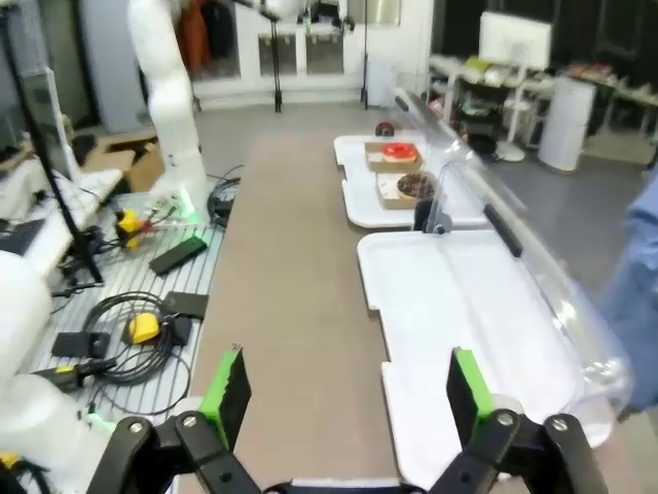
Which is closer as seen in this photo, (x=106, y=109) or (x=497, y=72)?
(x=497, y=72)

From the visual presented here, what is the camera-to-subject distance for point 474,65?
263.3 centimetres

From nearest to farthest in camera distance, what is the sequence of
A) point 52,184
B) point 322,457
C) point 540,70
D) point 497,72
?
1. point 322,457
2. point 52,184
3. point 497,72
4. point 540,70

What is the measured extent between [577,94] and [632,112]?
2.517 metres

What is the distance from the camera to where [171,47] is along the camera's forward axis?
2.510ft

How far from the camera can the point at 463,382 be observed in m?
0.122

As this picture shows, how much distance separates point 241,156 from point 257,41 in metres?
1.629

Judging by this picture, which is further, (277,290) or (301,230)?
(301,230)

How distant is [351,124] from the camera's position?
11.306 feet

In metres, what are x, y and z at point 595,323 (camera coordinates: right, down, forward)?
(0.284, 0.072, 0.325)

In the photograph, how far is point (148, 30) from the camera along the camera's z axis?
2.288ft

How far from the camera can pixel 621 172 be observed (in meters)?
3.021

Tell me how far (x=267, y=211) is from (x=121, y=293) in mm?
414

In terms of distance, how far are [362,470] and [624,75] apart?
18.556ft

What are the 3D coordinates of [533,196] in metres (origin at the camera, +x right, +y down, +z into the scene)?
(1.541, -0.455, 2.536)

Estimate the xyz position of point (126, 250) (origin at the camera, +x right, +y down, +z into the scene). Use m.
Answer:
(-0.563, -0.015, 0.931)

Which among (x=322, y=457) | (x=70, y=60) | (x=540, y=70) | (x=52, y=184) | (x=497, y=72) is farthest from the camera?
(x=70, y=60)

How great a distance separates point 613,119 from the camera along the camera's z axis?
368.7cm

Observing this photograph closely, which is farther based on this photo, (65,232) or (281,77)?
(281,77)

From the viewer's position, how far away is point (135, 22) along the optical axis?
67.7 cm

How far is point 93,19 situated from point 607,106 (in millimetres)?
5954

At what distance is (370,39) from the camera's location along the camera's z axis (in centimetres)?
356.3

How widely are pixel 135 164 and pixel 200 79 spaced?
1979 millimetres
